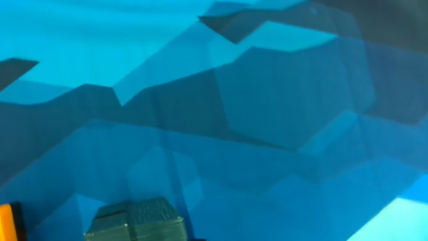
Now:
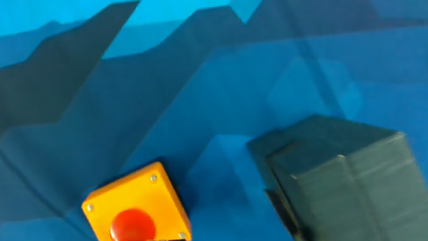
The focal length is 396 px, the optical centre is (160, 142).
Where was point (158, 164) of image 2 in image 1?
[7, 205]
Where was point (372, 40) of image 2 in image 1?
[220, 147]
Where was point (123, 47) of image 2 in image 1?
[13, 96]
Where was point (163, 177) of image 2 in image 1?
[5, 218]
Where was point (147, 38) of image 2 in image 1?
[36, 94]
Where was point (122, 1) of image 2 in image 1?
[23, 58]
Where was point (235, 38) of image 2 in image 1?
[111, 115]
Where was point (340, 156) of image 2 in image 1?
[125, 225]
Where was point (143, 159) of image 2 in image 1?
[3, 200]
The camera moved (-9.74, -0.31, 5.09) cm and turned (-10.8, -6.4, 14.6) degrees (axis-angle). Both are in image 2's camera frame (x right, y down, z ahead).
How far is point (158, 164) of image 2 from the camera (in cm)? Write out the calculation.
Match in image 1: (7, 205)
Lens distortion: small
Without the rotation = (7, 205) rotated by (10.8, 6.4, -14.6) degrees = (68, 159)
Shift in x = 68 - 158 = -90 px
Pixels from centre = 68 - 160 = -92 px
Depth = (focal length · move right - pixels from centre · move ahead) / shift = (396 · (-9.74) - (-92) · 5.09) / (-90) = (-3857.04 - (-468.28)) / (-90) = -3388.76 / (-90) = 37.7 cm
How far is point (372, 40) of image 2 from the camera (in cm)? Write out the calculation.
Match in image 1: (220, 147)
Lens distortion: small
Without the rotation = (220, 147) rotated by (10.8, 6.4, -14.6) degrees = (257, 50)
Shift in x = 257 - 372 = -115 px
Pixels from centre = 257 - 160 = 97 px
Depth = (focal length · move right - pixels from centre · move ahead) / shift = (396 · (-9.74) - 97 · 5.09) / (-115) = (-3857.04 - 493.73) / (-115) = -4350.77 / (-115) = 37.8 cm
